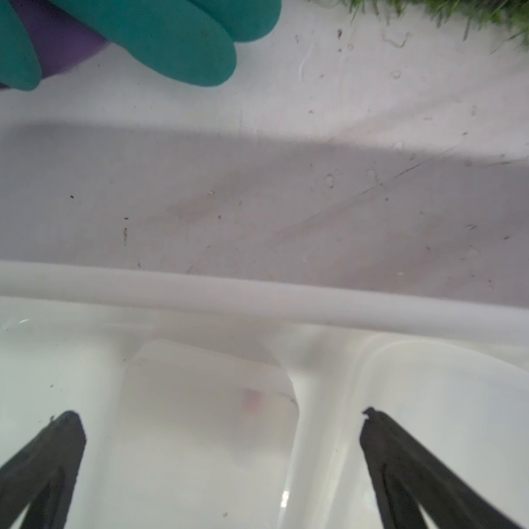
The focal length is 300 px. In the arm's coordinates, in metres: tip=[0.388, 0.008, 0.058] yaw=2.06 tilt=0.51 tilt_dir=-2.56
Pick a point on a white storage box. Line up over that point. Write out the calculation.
White storage box: at (218, 381)
Spot straight below the gripper: (232, 382)
Error right in the image ≈ -0.007 m
Error up in the image ≈ 0.000 m
Image right, in the arm's axes = (cos(yaw), sin(yaw)) = (cos(2.06), sin(2.06)) = (-0.470, 0.883)
Image up, in the arm's axes = (-sin(yaw), cos(yaw)) = (-0.883, -0.470)
Move = error right * image right + error up * image up = -0.007 * (-0.470, 0.883) + 0.000 * (-0.883, -0.470) = (0.003, -0.006) m
Target = tip + move = (0.388, 0.008) + (0.003, -0.006) = (0.391, 0.002) m
Distance to move = sqrt(0.003^2 + (-0.006)^2) = 0.007 m
Lined up to begin with (within 0.02 m)? 0.007 < 0.02, so yes
